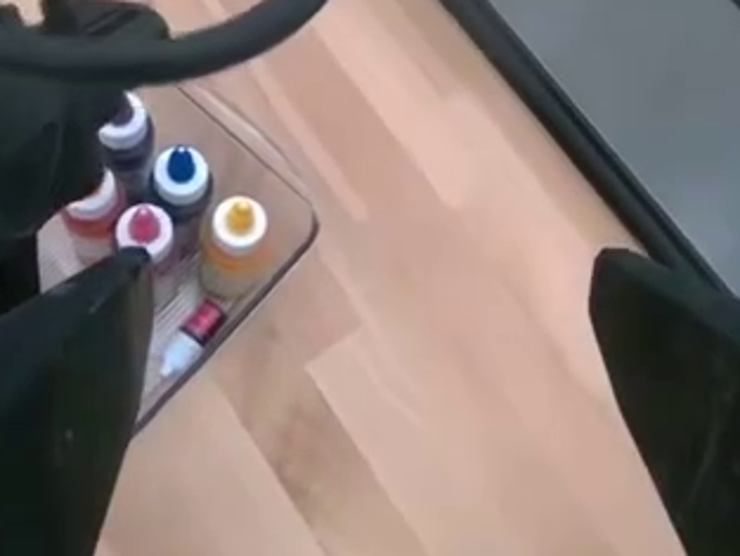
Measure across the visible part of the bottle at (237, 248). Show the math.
Actual span: about 3.3 cm
Opposite edges: (204, 248), (265, 248)
Span in pixels = 265 - 204 = 61 px
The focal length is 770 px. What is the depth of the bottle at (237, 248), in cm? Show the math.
Distance = focal length * actual span / span in pixels = 770 * 3.3 / 61 = 41.7 cm
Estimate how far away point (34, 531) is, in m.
0.07
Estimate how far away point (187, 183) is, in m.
0.39
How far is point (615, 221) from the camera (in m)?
0.52
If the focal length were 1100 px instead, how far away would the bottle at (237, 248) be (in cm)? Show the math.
Distance = focal length * actual span / span in pixels = 1100 * 3.3 / 61 = 59.5 cm
